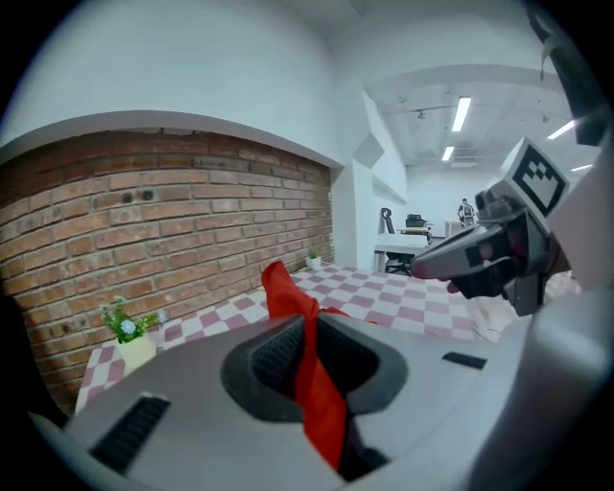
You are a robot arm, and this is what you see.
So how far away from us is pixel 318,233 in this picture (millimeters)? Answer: Approximately 985 millimeters
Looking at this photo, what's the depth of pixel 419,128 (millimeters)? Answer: Approximately 2358 millimeters
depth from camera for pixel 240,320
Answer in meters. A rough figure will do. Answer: Approximately 0.42 meters
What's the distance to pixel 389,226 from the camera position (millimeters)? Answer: Approximately 2183 millimeters
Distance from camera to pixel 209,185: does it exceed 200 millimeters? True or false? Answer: True
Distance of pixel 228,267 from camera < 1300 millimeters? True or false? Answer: True
